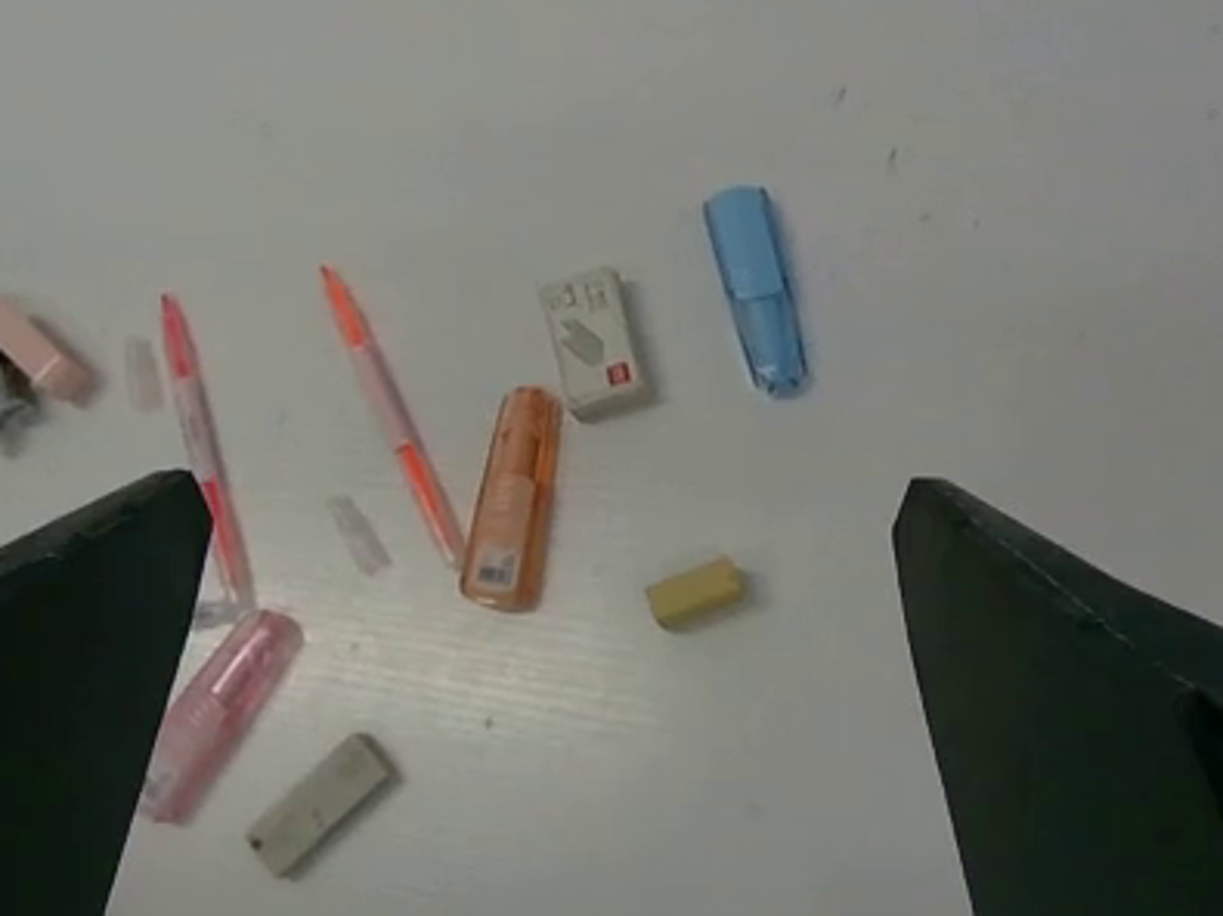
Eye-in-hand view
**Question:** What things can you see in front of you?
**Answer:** I can see chunky translucent markers, slim double-ended pens, several eraser-like blocks, a small printed white box and my dark gripper fingers.

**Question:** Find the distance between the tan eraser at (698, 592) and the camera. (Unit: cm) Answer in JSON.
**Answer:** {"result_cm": 42.0}

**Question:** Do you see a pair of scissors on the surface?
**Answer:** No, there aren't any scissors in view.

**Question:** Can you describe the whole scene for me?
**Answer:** I'm looking down at a pale, slightly marked surface with stationery scattered over it, mostly on the left and in the middle. My two dark gripper fingers come in from the lower left and lower right, and the right side of the surface is mostly empty.

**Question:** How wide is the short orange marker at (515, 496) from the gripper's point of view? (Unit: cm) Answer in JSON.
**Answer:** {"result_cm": 2.9}

